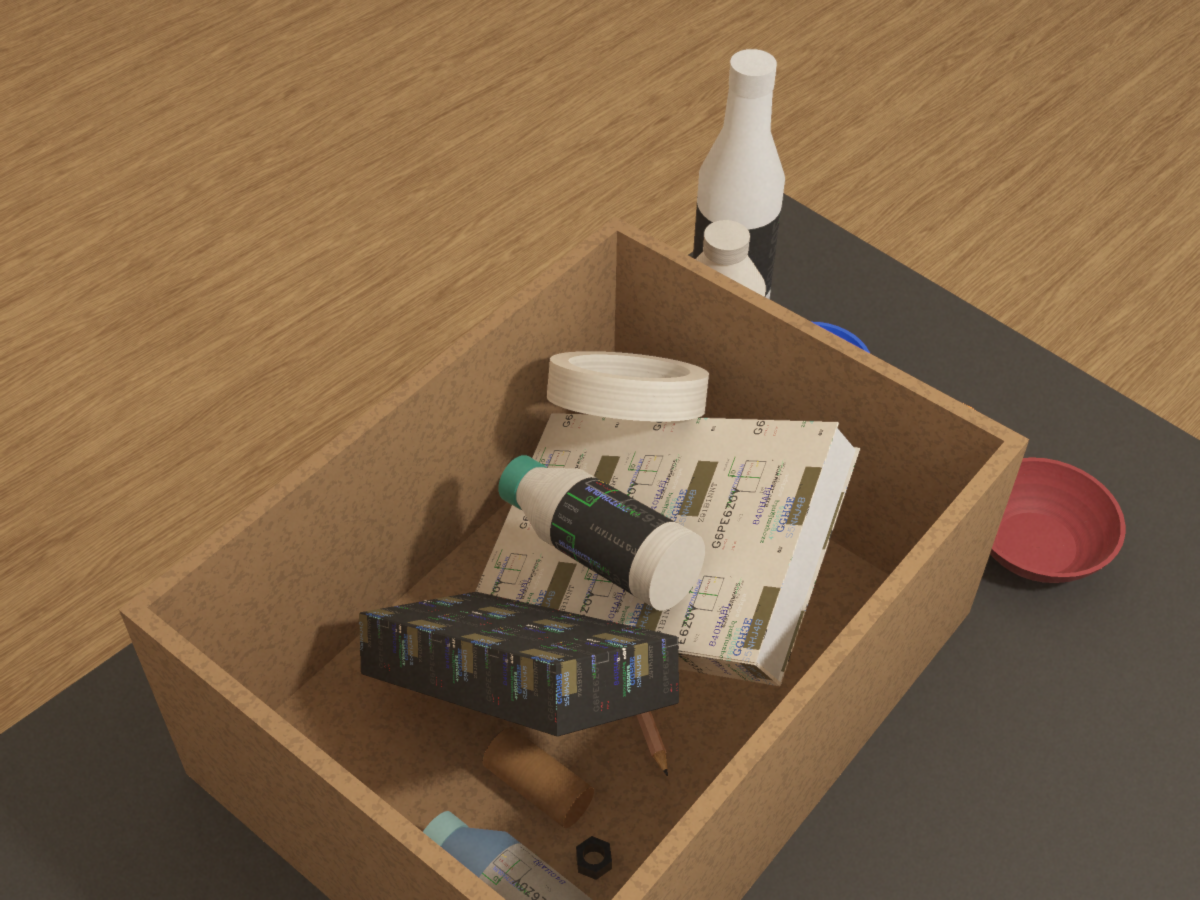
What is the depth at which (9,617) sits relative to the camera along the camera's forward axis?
6.671ft

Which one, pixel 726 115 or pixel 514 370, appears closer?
pixel 514 370

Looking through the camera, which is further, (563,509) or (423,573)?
(423,573)

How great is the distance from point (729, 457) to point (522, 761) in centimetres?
21.3

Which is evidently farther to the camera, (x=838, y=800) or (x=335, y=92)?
(x=335, y=92)

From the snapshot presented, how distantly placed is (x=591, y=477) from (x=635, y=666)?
4.90 inches

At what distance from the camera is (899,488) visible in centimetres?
91.5

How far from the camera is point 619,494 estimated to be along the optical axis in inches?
32.78

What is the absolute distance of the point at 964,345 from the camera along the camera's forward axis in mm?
1120

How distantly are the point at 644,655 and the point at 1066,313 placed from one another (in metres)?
1.86

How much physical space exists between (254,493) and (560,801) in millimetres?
1436

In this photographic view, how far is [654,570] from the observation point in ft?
2.60

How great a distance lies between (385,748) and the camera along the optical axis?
0.89 m

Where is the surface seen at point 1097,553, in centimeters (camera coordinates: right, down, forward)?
(32.7, 6.8, 97.3)

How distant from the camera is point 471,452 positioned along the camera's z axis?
36.94 inches

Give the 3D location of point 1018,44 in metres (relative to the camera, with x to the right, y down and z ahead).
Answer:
(0.837, -0.811, 2.957)

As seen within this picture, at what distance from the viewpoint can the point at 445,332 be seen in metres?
2.41
